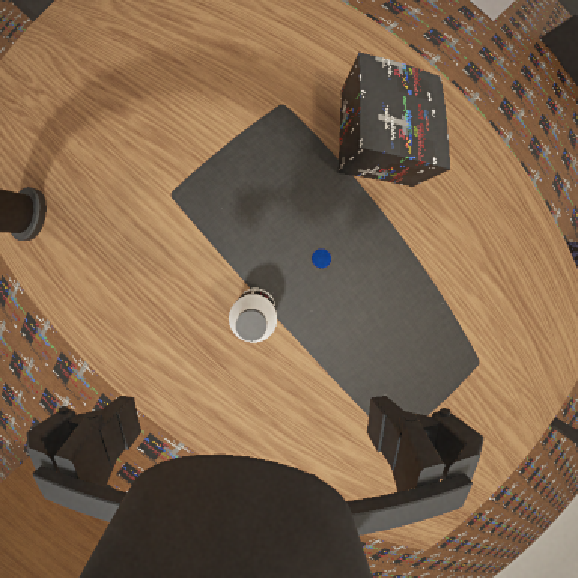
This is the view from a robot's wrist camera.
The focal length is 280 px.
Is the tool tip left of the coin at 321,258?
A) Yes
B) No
A
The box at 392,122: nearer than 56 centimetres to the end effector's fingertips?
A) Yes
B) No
A
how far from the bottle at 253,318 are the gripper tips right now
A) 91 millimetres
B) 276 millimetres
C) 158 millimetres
C
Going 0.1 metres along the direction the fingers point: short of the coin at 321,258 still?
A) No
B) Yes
B
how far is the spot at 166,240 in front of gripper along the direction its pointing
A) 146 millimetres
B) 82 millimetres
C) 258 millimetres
C
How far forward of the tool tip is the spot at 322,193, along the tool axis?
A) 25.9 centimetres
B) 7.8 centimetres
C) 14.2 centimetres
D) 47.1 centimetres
A
